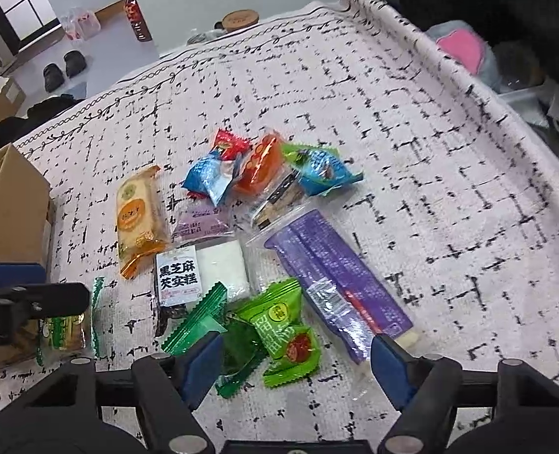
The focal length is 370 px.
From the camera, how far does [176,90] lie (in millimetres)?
412

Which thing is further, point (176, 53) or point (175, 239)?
point (176, 53)

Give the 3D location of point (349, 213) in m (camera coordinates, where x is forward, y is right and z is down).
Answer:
(0.261, 0.050, -0.010)

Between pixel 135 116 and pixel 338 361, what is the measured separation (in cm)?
35.8

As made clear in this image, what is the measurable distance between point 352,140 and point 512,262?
161 millimetres

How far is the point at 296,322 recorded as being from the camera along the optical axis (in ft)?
0.68

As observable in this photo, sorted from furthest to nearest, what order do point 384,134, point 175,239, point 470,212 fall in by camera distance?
point 384,134
point 175,239
point 470,212

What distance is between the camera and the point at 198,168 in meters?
0.28

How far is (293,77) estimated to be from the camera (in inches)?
14.29

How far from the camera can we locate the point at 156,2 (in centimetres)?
112.8

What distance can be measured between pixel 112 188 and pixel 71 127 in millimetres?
189

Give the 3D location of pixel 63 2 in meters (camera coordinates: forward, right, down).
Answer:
(1.798, -1.443, -1.508)

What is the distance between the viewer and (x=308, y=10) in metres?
0.46

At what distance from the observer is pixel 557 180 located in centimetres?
18.6

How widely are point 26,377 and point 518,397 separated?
0.33m

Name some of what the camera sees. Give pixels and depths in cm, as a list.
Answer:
- black-and-white sesame cake pack (198, 276): 23.6 cm
- long purple bar (336, 276): 21.2 cm

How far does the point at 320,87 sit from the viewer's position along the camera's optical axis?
1.124ft

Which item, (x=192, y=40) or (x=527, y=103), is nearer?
(x=527, y=103)
